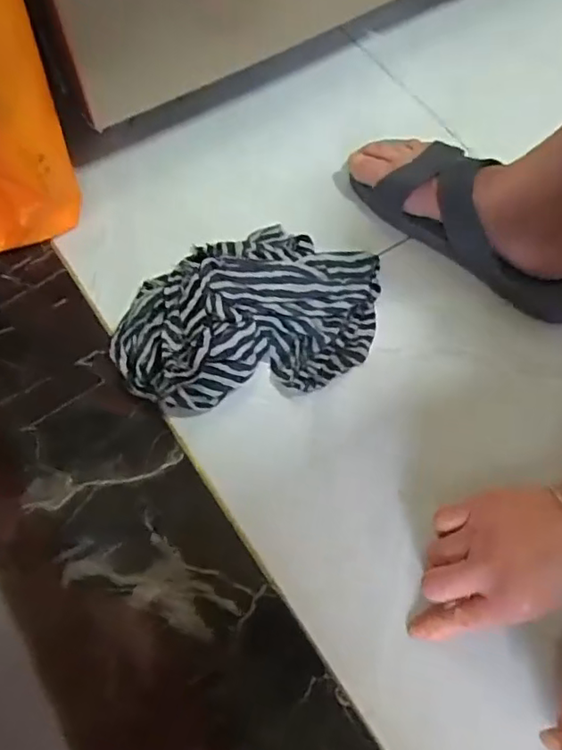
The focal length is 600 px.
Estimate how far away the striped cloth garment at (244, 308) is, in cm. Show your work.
Opposite edges: (109, 342), (381, 290)
Physical size ≈ 22.6 cm
Apparent size = sqrt((381 - 109)^2 + (342 - 290)^2) = 277 px
Distance from the camera = focal length * physical size / apparent size = 600 * 22.6 / 277 = 49.0 cm
